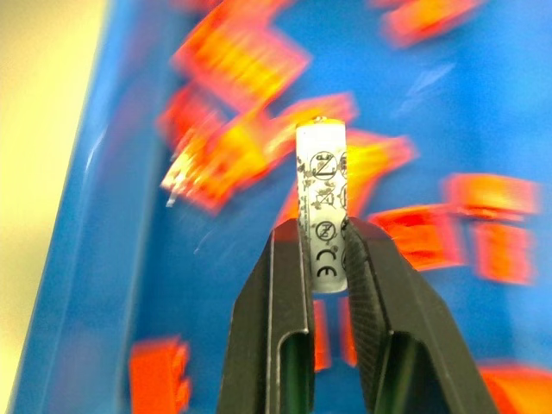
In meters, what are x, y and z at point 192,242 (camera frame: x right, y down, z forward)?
(-0.036, 0.016, 0.155)

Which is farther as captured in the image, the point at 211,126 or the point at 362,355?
the point at 211,126

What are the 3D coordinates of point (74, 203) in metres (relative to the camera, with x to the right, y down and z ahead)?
(-0.065, -0.001, 0.112)

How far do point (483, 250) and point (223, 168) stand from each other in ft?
0.409

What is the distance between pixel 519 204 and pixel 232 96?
0.473 ft

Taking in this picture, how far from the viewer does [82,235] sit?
11.5 cm

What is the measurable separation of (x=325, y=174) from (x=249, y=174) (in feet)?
0.233

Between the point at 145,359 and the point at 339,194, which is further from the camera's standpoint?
the point at 145,359

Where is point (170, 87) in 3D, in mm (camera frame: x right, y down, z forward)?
(-51, -60, 169)

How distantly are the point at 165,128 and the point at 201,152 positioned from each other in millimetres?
21

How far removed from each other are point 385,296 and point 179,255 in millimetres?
110

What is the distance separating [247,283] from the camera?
0.071 m

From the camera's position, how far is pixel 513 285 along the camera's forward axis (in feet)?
0.481

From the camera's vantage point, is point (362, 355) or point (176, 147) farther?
point (176, 147)

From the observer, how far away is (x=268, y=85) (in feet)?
0.574

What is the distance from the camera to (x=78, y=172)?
4.48 inches

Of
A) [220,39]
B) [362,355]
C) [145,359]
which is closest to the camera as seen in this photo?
[362,355]

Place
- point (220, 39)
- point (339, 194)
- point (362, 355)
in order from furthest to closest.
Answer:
point (220, 39) > point (339, 194) > point (362, 355)

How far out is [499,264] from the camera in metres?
0.150

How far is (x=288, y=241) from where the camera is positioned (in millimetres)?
83

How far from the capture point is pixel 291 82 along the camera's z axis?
17.7 centimetres

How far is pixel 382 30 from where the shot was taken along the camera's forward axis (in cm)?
19.2

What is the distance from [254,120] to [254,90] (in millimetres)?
17
